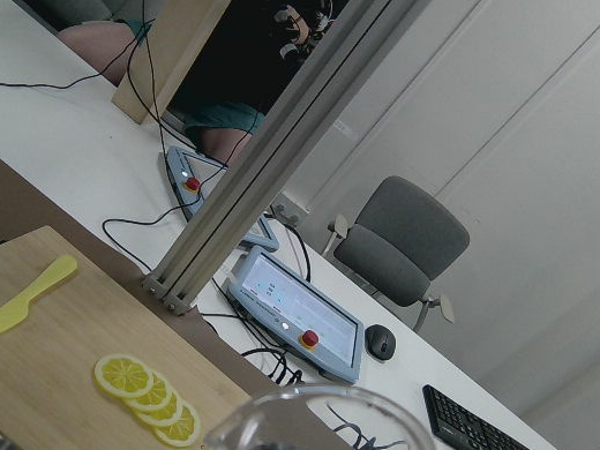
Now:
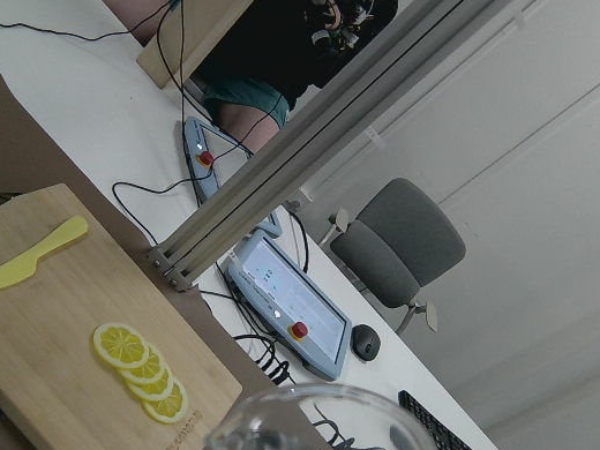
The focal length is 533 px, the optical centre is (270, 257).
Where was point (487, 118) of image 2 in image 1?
[468, 104]
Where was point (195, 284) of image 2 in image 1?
[194, 305]
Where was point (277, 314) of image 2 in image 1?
[285, 326]
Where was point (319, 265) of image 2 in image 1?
[322, 273]
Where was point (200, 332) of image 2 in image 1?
[205, 353]
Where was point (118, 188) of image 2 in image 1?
[108, 225]
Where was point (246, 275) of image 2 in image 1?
[248, 292]
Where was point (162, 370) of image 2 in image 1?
[169, 395]
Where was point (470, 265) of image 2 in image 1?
[476, 252]
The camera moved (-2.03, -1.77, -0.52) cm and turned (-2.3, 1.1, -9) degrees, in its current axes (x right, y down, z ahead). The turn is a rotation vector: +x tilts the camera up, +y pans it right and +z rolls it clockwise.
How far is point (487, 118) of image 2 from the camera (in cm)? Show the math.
Match in image 1: (468, 104)
Lens distortion: small
With the camera's turn undone = (468, 104) rotated by (2.3, -1.1, 9) degrees = (482, 114)
Shift in x = 482 − 487 = -5 px, too small to triangulate
Estimated depth ≈ 227.4 cm
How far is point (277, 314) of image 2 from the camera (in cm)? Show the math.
Match in image 1: (285, 326)
Lens distortion: small
With the camera's turn undone = (285, 326) rotated by (2.3, -1.1, 9) degrees = (266, 305)
Shift in x = 266 − 277 = -11 px
Pixels from centre = 266 − 270 = -4 px
Depth = (focal length × move right − pixels from centre × move ahead) / shift = (533 × (-2.03) − (-4) × (-0.52)) / (-11) = (-1081.99 − 2.08) / (-11) = -1084.07 / (-11) = 98.6 cm
